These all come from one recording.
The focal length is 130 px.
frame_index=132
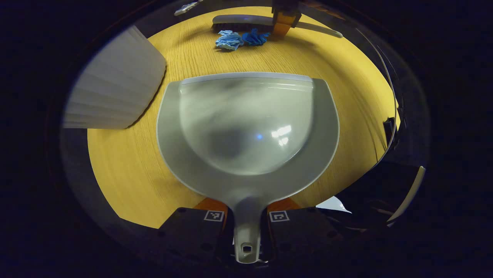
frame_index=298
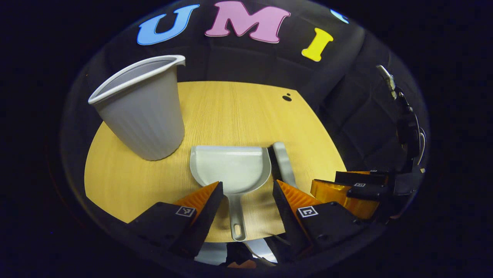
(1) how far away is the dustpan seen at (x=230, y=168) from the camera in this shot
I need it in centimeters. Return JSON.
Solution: {"answer_cm": 25.5}
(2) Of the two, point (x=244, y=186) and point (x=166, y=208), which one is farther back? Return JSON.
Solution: {"answer": "point (x=244, y=186)"}
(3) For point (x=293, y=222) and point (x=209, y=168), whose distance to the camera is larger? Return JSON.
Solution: {"answer": "point (x=209, y=168)"}
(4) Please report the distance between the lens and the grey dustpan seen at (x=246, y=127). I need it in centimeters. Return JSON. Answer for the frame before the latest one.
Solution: {"answer_cm": 14.3}
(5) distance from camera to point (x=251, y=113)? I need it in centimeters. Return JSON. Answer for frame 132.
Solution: {"answer_cm": 14.3}
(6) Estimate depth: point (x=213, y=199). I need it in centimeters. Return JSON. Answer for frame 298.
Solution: {"answer_cm": 11.3}
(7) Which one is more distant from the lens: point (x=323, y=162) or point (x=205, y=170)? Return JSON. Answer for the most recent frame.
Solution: {"answer": "point (x=323, y=162)"}
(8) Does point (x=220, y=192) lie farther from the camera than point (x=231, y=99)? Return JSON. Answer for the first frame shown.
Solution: {"answer": false}
